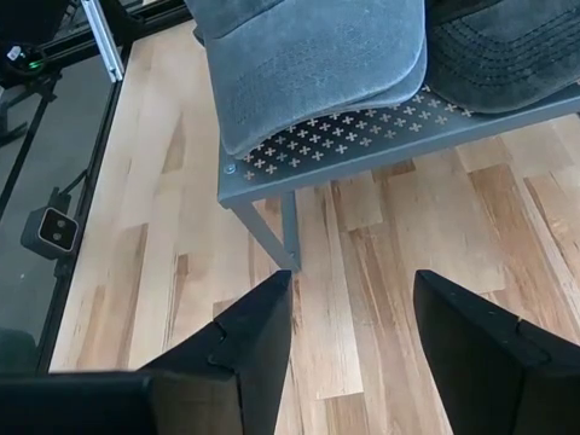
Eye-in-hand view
Looking through the camera, point 460,349 is about 7.5 centimetres away.
From the viewpoint of this photo, point 203,221 is 44.7 centimetres away.
Out of point 390,264 and point 551,40, closest to the camera is point 551,40.
The camera is separated from point 518,355 by 5.8 centimetres.
The range from the camera to point 476,220 is 33.5 centimetres.
Along the camera's viewing axis, point 462,239 is 33.0 centimetres out.
Straight-line distance, point 203,221 to point 476,220: 28.6 centimetres.
